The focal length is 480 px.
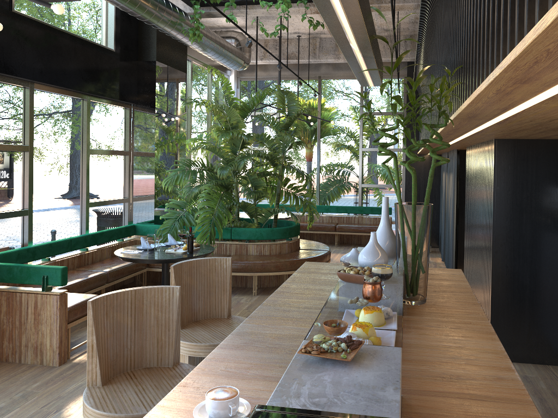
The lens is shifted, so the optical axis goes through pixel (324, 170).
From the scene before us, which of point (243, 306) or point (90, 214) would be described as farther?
point (90, 214)

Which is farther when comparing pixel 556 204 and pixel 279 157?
pixel 279 157

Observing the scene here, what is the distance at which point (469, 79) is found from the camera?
7.37ft

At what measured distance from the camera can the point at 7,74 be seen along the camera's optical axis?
4875 mm

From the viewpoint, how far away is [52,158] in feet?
18.7

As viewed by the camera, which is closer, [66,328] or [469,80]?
[469,80]

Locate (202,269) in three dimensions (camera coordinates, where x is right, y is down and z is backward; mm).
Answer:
(-825, 669, -3270)

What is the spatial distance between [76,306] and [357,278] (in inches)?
129

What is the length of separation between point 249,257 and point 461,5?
16.1 ft

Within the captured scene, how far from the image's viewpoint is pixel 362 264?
244 centimetres

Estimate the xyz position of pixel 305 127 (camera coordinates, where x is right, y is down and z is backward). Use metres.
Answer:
(-0.44, -1.00, -11.16)

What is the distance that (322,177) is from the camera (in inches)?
437

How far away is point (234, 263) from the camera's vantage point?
21.0 feet

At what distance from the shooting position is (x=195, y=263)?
3.23 metres

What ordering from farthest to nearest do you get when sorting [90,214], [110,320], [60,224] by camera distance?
[90,214] > [60,224] > [110,320]

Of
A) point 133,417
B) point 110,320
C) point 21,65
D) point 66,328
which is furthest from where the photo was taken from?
point 21,65

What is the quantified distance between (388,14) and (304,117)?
339 cm

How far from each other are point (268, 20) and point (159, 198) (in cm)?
392

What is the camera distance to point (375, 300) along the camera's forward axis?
197 cm

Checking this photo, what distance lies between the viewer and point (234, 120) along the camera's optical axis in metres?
7.48

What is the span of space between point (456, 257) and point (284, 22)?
17.3 ft

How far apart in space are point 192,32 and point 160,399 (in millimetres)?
5115

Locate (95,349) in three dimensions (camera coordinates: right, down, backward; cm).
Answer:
(-107, 84, -225)
